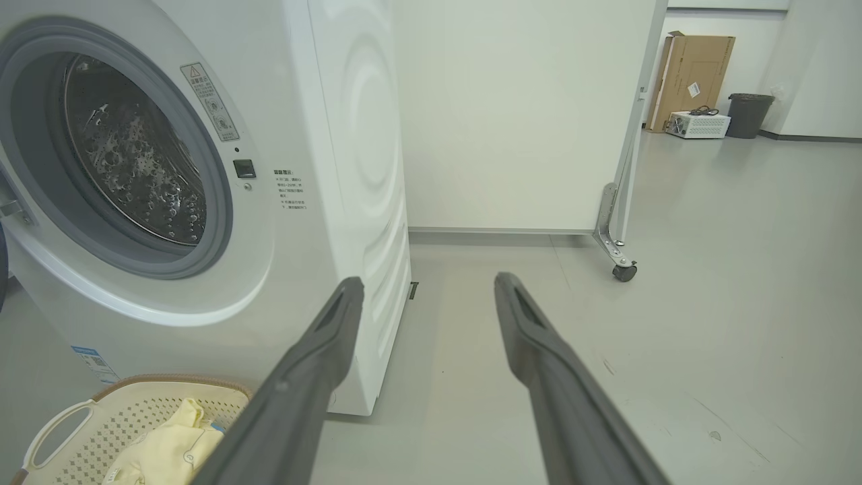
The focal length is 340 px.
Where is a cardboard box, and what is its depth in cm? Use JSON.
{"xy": [693, 75], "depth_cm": 241.7}
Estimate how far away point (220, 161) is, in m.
0.39
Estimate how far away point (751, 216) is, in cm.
125.3
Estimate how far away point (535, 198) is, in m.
1.03
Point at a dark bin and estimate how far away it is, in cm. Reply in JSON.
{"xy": [747, 114], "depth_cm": 238.2}
